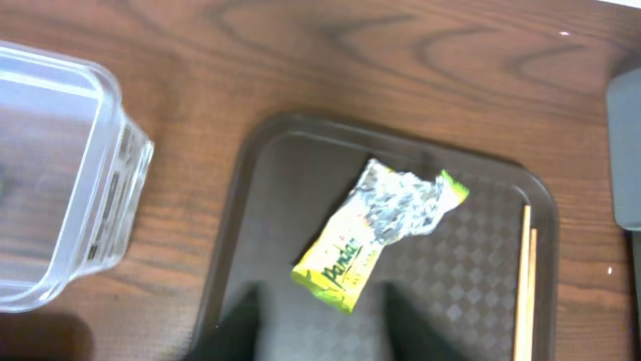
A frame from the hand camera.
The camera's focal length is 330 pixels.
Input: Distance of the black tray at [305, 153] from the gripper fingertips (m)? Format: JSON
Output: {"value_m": 0.209}
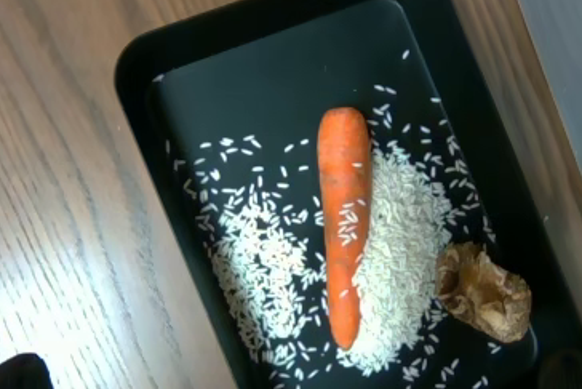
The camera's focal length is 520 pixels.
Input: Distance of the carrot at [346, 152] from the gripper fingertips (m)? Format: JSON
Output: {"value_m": 0.204}
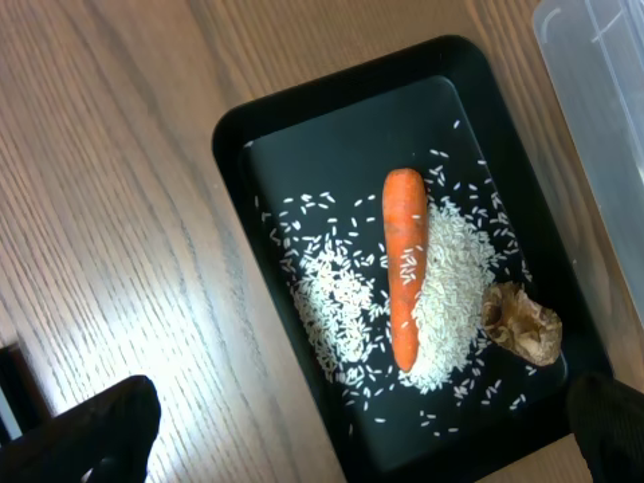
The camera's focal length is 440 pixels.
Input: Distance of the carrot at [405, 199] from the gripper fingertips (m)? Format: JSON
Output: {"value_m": 0.203}
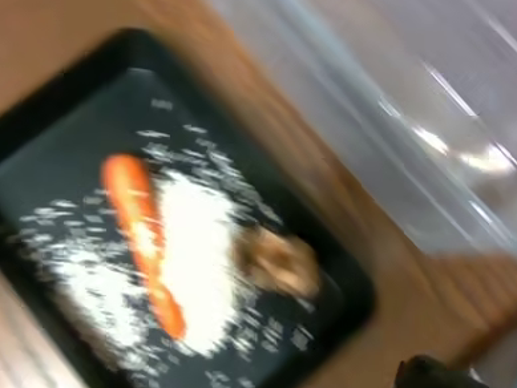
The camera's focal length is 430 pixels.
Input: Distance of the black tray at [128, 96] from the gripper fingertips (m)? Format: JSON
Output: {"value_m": 0.286}
